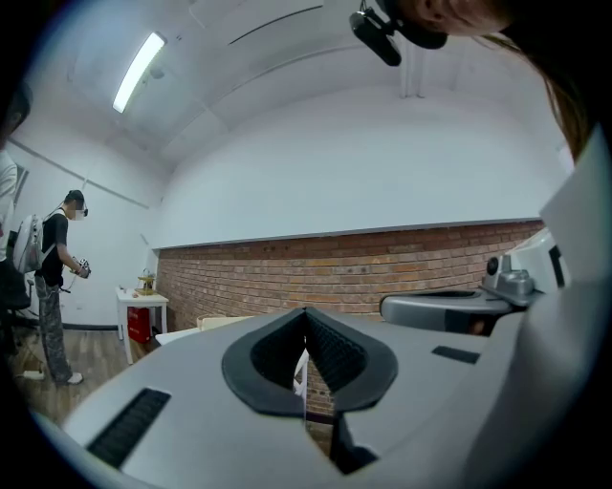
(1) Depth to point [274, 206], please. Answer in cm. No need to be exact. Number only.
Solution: 101
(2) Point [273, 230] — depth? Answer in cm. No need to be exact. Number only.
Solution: 97
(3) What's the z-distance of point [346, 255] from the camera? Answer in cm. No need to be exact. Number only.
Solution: 91
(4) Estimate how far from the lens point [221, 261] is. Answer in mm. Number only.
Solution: 1278
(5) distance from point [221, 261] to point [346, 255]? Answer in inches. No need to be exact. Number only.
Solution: 45
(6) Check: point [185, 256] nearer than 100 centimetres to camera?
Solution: no
